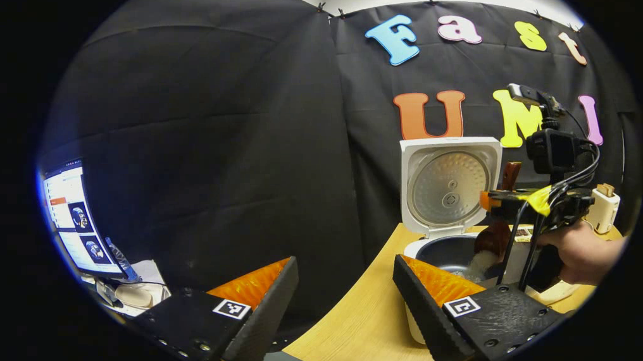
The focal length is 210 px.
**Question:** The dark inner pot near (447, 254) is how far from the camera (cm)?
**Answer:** 35.3 cm.

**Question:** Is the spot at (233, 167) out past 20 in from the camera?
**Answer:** Yes.

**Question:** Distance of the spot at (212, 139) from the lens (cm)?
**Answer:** 55.9 cm.

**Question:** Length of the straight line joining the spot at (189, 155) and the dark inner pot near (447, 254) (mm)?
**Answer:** 746 mm.

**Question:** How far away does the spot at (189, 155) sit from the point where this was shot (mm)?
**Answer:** 519 mm.

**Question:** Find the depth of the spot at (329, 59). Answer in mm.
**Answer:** 775 mm.

